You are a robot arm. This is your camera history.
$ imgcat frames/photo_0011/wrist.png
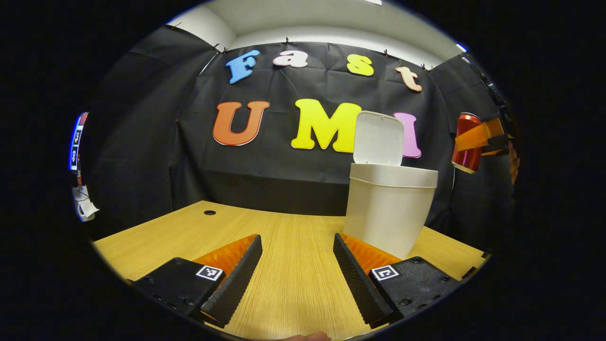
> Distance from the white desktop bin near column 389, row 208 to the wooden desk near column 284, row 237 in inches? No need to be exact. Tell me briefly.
Just about 12 inches.
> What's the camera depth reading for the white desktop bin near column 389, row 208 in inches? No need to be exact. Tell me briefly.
The camera is 10 inches from the white desktop bin near column 389, row 208.
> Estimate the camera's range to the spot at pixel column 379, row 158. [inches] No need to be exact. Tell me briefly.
I'd say 16 inches.
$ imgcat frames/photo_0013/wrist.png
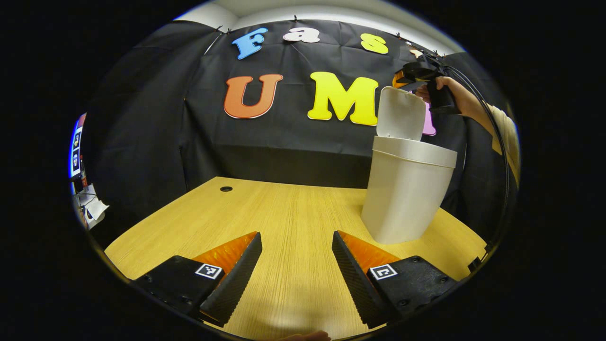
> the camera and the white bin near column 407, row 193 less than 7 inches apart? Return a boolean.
False
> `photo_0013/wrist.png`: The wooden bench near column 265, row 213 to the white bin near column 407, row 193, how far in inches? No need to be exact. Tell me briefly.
I get 14 inches.
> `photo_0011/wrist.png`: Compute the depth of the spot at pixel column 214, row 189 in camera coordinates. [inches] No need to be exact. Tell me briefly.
25 inches.
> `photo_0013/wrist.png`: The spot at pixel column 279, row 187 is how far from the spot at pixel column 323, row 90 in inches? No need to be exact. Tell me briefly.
Around 21 inches.
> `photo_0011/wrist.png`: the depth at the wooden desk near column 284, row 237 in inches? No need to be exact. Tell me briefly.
Around 16 inches.
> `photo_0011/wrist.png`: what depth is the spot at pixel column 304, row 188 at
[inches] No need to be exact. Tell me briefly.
About 26 inches from the camera.
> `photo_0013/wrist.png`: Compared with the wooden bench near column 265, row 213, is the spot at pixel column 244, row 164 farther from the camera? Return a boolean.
True
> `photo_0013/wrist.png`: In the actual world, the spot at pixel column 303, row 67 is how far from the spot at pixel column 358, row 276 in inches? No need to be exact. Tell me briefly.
The distance is about 32 inches.
